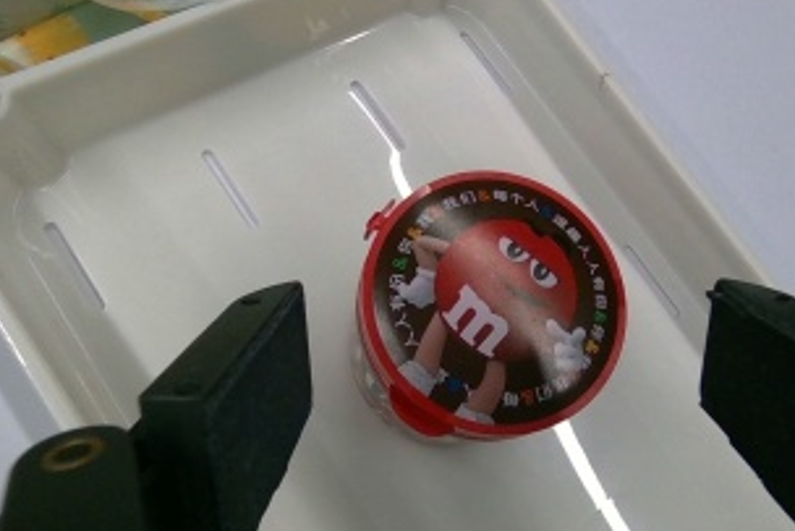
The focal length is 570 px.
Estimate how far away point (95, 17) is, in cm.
18.7
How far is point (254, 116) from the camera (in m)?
0.21
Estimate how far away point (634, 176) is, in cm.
22.4
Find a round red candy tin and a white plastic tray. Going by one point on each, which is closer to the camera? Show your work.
Round red candy tin: at (492, 312), depth ≈ 12.9 cm
White plastic tray: at (158, 176), depth ≈ 20.0 cm
Compare the depths: 12.9 < 20.0
Closer to the camera: round red candy tin
